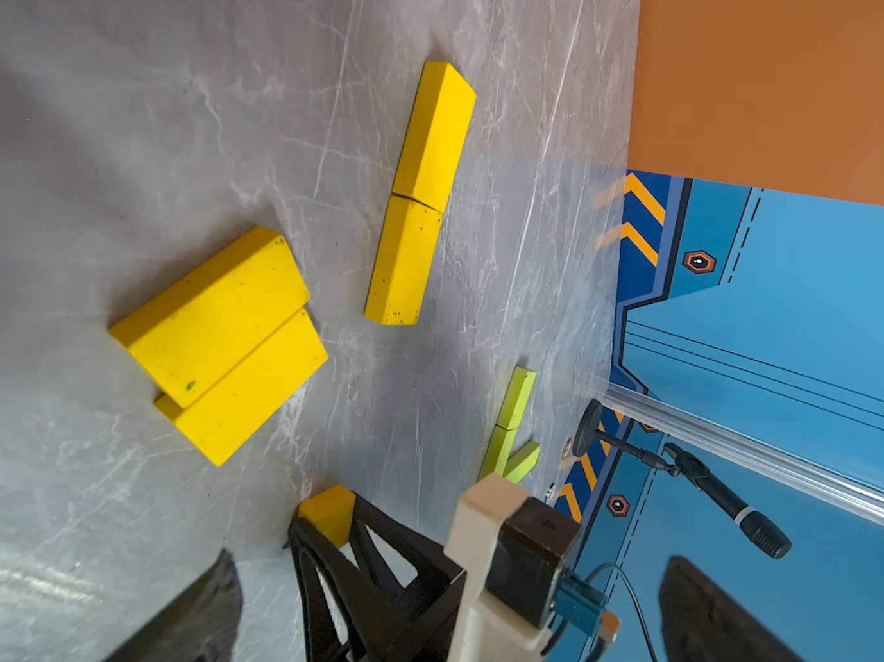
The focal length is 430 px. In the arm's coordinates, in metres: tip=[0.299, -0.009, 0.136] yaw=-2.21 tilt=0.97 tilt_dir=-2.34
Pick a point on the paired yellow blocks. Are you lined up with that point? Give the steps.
Paired yellow blocks: at (219, 341)
Spot straight below the gripper: (195, 394)
Gap right in the image ≈ 0.013 m
Gap up in the image ≈ 0.013 m
Image right, in the arm's axes = (cos(yaw), sin(yaw)) = (cos(-2.21), sin(-2.21)) = (-0.597, -0.803)
Image up, in the arm's axes = (-sin(yaw), cos(yaw)) = (0.803, -0.597)
Move = gap right * image right + gap up * image up = 0.013 * (-0.597, -0.803) + 0.013 * (0.803, -0.597) = (0.003, -0.018) m
Goal = tip + move = (0.299, -0.009) + (0.003, -0.018) = (0.302, -0.027) m
Length of the move = sqrt(0.003^2 + (-0.018)^2) = 0.018 m
Lined up (within 0.02 m)? 0.018 < 0.02, so yes
